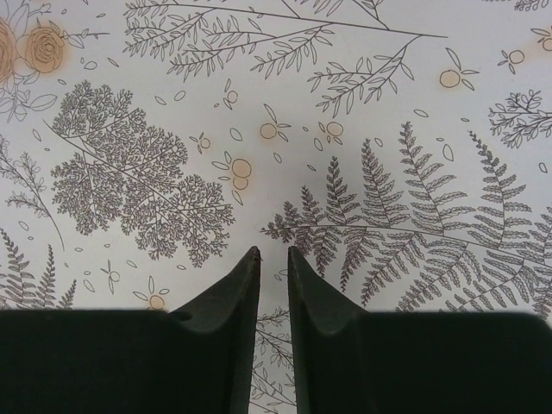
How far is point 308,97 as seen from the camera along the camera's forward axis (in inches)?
6.63

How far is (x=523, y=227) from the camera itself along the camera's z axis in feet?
0.502

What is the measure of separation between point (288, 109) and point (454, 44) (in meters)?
0.081

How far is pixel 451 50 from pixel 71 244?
23.6 centimetres

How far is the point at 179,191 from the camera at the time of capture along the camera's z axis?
0.190 m

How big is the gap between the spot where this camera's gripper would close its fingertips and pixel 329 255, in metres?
0.039

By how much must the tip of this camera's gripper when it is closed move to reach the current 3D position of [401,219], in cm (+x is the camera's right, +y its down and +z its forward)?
(6.2, -1.5, 1.6)

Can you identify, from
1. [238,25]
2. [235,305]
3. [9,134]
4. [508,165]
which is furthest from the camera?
[9,134]

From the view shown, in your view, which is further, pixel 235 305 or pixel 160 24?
pixel 160 24

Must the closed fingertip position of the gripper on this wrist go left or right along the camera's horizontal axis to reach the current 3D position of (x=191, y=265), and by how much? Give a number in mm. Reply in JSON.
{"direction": "left", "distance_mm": 47}

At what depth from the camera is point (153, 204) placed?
0.195 metres

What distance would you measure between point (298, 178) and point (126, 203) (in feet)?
0.339

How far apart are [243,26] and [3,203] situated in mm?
191

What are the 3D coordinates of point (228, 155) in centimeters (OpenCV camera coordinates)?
(-2.5, -2.9, 18.1)

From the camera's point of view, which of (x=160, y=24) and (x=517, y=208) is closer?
(x=517, y=208)

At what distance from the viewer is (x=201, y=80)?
18.0cm

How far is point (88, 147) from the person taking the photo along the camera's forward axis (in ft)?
0.657

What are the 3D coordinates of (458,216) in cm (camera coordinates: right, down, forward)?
(8.6, 0.2, 15.9)

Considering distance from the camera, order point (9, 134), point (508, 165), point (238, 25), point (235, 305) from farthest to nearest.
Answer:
point (9, 134)
point (238, 25)
point (508, 165)
point (235, 305)

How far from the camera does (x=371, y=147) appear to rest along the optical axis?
0.164 m

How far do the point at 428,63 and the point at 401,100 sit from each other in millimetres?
20

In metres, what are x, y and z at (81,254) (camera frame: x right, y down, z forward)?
(-0.122, 0.027, 0.210)

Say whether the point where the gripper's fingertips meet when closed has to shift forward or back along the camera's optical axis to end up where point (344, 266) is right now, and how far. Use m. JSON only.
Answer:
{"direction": "forward", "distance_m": 0.024}

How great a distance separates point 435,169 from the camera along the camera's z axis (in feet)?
0.521

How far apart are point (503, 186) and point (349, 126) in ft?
0.247

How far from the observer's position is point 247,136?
0.178m

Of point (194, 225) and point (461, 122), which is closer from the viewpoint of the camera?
point (461, 122)
